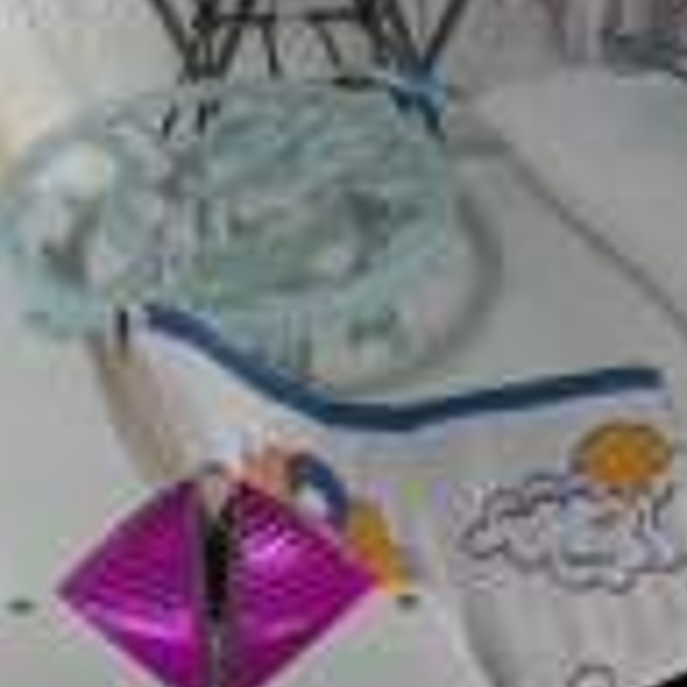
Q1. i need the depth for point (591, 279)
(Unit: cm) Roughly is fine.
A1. It's roughly 45 centimetres from the lens.

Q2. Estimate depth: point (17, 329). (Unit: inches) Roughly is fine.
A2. Estimated at 15 inches.

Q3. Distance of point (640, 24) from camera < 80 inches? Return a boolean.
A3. True

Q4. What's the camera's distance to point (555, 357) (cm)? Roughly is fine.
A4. Point (555, 357) sits about 39 centimetres away.

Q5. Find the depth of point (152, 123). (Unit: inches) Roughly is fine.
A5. Point (152, 123) sits about 19 inches away.

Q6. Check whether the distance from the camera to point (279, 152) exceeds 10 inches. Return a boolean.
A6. True

